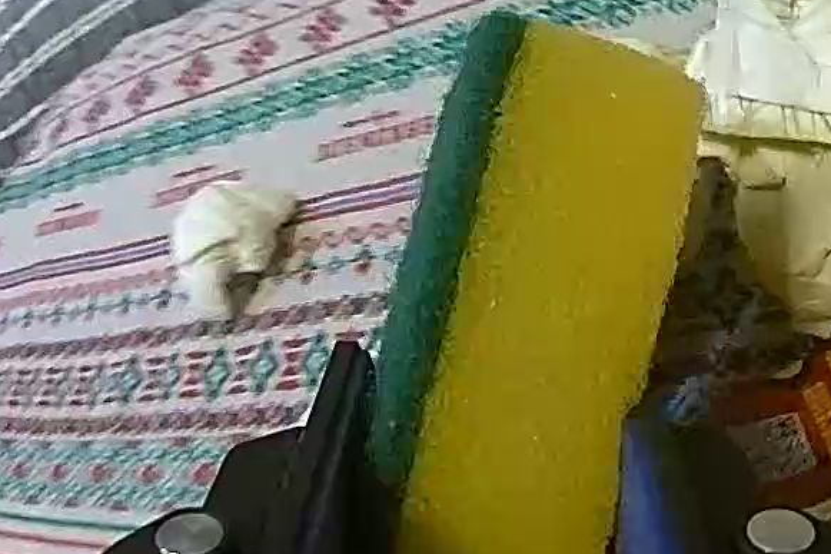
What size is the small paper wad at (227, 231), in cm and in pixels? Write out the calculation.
True span ≈ 3.9 cm
Edge pixels: (193, 302), (252, 183)
Span in pixels = √((252 − 193)² + (302 − 183)²) = 133 px
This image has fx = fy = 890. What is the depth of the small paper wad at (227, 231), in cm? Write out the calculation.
Depth = focal length × true span ÷ span in pixels = 890 × 3.9 ÷ 133 = 26.1 cm
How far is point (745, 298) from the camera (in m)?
0.147
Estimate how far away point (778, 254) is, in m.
0.138
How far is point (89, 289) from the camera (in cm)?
28.4
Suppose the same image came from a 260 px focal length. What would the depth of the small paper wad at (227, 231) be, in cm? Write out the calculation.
Depth = focal length × true span ÷ span in pixels = 260 × 3.9 ÷ 133 = 7.6 cm
